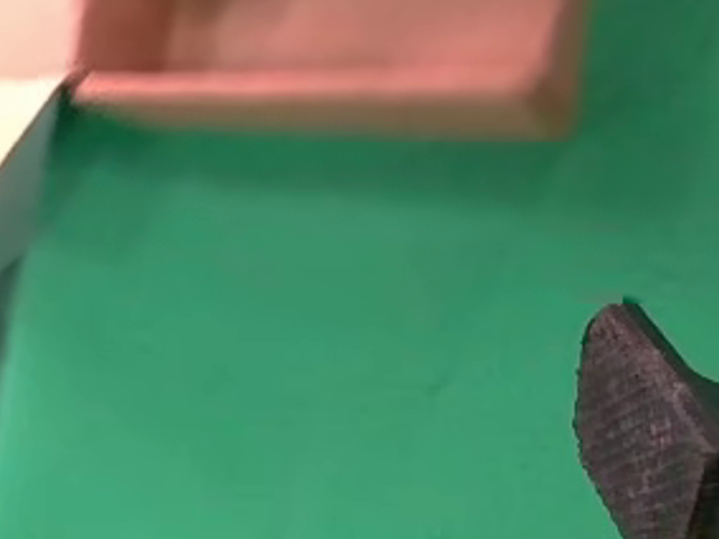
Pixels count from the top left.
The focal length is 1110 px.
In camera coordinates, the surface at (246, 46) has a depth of 43 cm.
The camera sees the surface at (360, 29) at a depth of 42 cm.
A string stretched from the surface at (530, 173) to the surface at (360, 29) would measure 8 cm.
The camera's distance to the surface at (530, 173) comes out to 39 cm.
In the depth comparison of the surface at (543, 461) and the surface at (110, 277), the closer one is the surface at (543, 461).
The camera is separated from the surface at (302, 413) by 42 cm.
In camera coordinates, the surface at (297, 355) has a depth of 42 cm.
